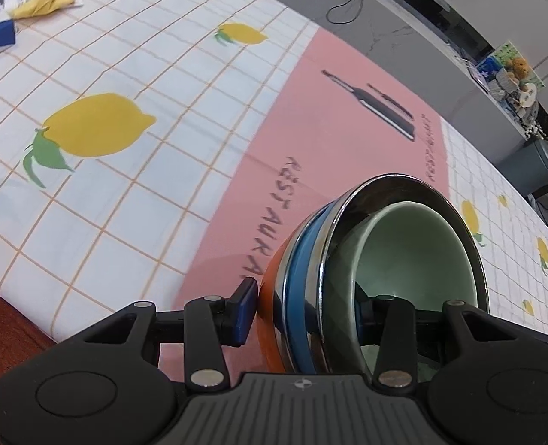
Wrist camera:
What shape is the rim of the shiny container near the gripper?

Its rim is round.

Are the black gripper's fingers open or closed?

The gripper is open, with its fingers apart.

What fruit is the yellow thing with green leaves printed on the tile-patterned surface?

A lemon

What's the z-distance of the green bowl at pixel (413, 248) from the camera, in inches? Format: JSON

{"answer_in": 6.3}

